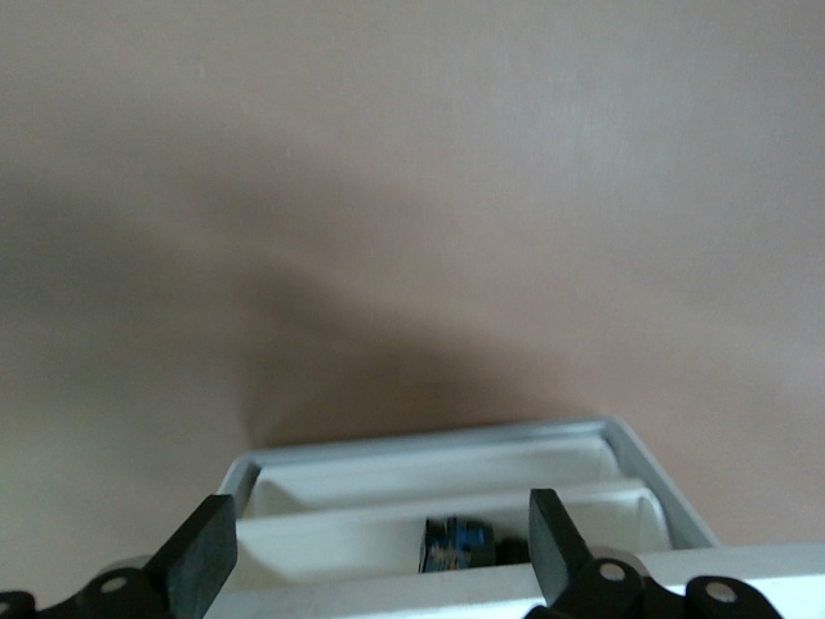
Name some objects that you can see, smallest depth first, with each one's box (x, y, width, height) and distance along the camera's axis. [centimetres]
1. white plastic tray: [228, 480, 442, 109], 29.0 cm
2. white plastic tray: [242, 436, 379, 82], 35.1 cm

